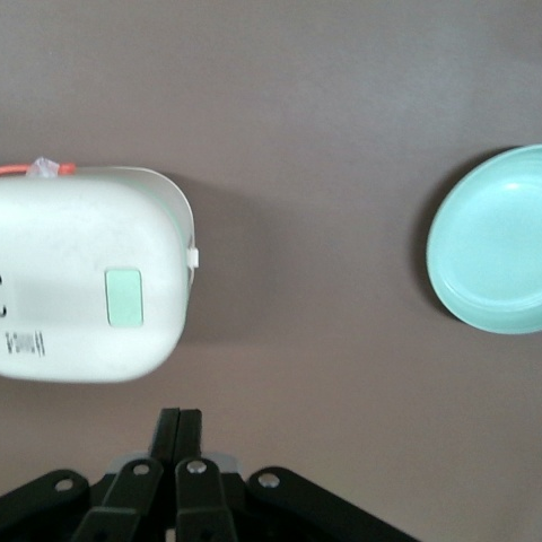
The green button is approximately 2.6 cm in width.
In camera coordinates, the green button has a depth of 31.3 cm.
